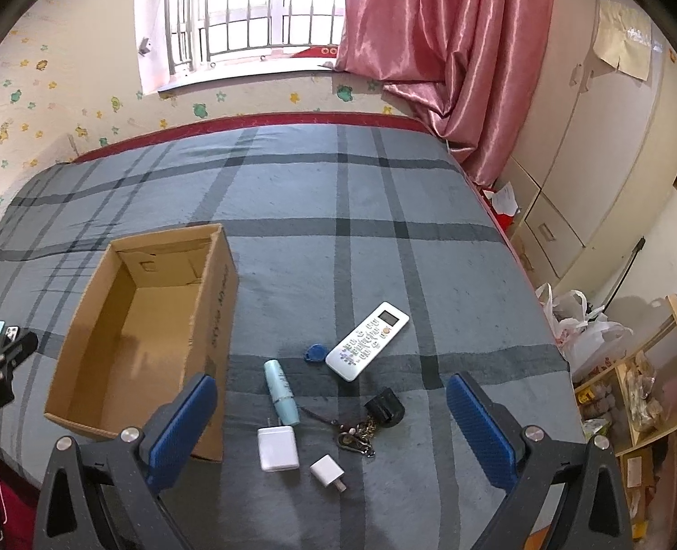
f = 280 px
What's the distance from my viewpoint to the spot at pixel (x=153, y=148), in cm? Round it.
80
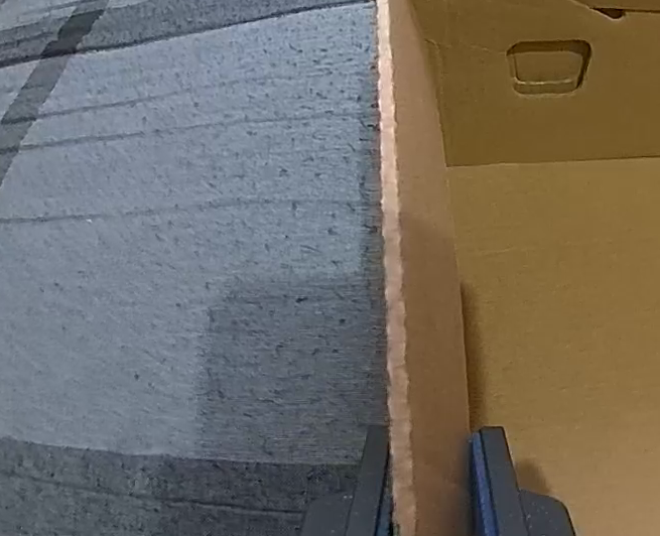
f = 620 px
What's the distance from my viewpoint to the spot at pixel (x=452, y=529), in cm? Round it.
10
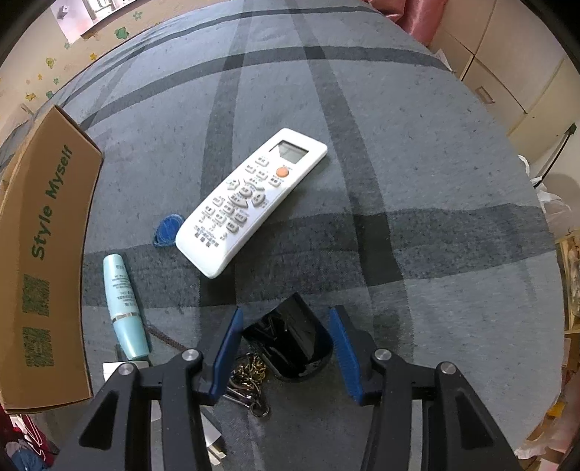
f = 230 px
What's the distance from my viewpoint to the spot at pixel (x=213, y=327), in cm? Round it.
14
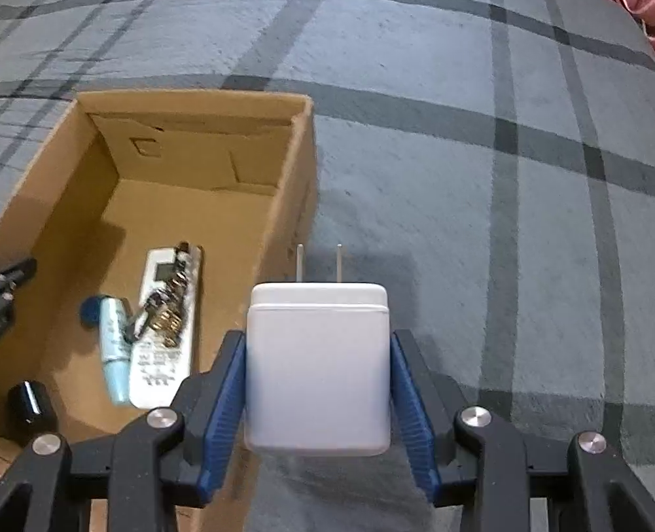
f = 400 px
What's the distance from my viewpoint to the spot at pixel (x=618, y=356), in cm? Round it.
28
